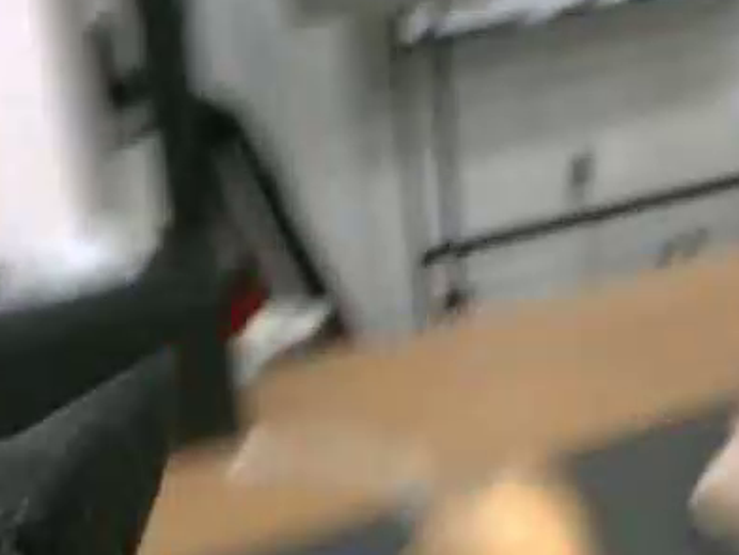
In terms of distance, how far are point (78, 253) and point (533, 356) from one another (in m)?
0.335

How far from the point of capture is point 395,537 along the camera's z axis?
0.505 metres

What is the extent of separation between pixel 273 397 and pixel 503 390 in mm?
180

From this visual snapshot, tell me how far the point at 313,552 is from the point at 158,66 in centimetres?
44.5

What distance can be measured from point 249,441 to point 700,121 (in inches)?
125.23

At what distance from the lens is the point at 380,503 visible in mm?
544

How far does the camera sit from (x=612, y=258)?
133.64 inches

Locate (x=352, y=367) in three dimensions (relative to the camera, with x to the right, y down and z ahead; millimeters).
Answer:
(-12, 56, 747)

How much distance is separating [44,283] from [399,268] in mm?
2598

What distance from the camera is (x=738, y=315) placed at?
71.1 centimetres

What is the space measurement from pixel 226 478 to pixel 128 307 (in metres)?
0.105

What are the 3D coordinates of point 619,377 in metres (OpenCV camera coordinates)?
(0.181, 0.054, 0.646)

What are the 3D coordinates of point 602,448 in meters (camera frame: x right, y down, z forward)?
(0.145, 0.079, 0.552)

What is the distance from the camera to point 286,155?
3068mm

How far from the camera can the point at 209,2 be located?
9.511ft

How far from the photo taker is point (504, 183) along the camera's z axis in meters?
3.303

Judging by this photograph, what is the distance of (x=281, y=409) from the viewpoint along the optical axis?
2.271 feet

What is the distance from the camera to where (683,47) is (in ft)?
11.168
